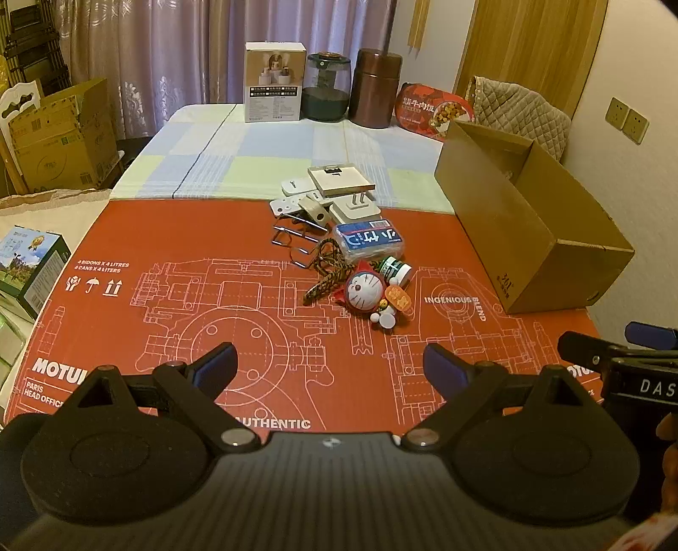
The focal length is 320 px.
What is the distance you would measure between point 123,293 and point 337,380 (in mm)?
271

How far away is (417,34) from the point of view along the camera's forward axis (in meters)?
0.901

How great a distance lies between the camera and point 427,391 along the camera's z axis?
29.1 cm

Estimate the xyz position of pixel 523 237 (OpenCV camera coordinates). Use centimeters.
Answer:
(23.1, -3.9, 32.9)

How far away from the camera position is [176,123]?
642 mm

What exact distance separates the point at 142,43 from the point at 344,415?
5.957 feet

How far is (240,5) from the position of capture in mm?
1049

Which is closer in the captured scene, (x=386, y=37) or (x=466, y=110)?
(x=466, y=110)

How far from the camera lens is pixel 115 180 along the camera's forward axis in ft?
3.722

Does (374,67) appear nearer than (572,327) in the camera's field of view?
No

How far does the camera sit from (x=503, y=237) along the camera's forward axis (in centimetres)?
37.1

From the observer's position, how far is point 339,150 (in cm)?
61.3

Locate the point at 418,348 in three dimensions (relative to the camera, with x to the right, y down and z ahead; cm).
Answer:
(9.3, 8.5, 32.7)

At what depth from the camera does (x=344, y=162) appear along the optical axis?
0.580 m

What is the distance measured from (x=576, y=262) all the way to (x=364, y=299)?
269 mm

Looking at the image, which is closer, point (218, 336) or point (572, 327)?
point (218, 336)

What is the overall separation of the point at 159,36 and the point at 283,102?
117.4 cm

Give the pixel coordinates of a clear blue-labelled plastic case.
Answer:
(369, 242)

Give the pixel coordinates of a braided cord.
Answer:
(324, 271)
